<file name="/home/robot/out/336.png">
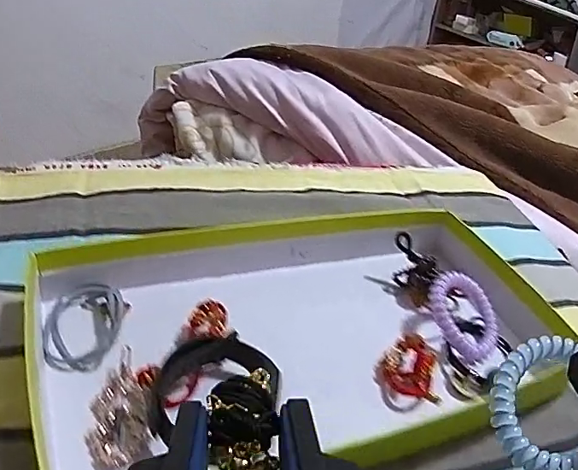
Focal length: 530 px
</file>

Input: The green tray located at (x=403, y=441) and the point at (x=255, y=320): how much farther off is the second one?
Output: 80 millimetres
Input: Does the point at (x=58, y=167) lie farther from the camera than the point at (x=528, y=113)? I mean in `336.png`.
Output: no
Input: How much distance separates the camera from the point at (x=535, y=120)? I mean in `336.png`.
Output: 808 millimetres
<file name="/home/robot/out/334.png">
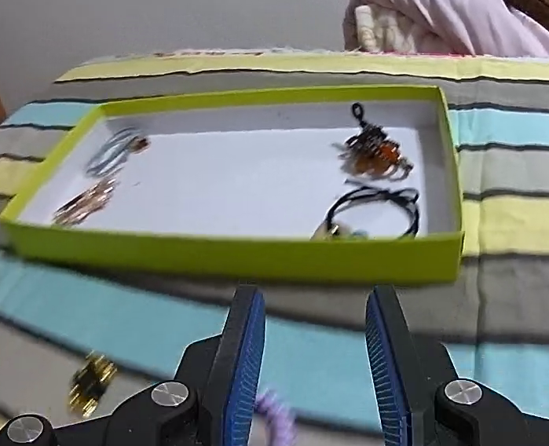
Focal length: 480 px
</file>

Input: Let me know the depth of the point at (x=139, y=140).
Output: 379 millimetres
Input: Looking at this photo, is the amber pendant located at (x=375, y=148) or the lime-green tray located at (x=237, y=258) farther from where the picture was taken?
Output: the amber pendant
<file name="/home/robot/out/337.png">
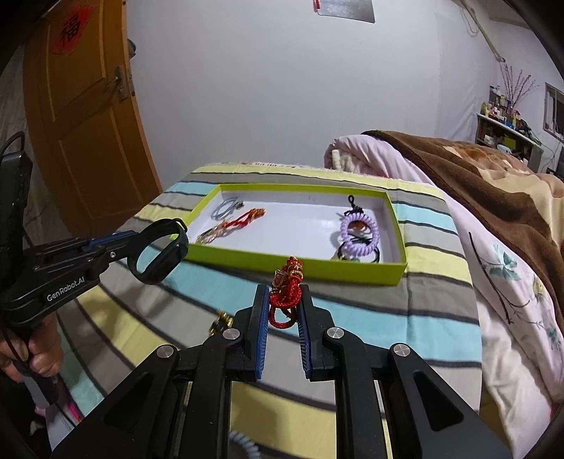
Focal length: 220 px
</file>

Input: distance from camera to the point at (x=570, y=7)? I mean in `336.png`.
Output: 1896 millimetres
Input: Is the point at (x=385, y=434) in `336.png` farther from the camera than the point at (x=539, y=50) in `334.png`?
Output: no
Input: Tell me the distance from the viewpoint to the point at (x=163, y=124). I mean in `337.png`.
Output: 1075 millimetres
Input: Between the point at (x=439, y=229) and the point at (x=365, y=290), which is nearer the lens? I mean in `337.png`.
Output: the point at (x=365, y=290)
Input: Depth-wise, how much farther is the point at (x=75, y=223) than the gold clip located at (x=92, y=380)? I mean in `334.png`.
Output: 100 millimetres
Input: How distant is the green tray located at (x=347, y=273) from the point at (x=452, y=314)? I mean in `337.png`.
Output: 131 millimetres
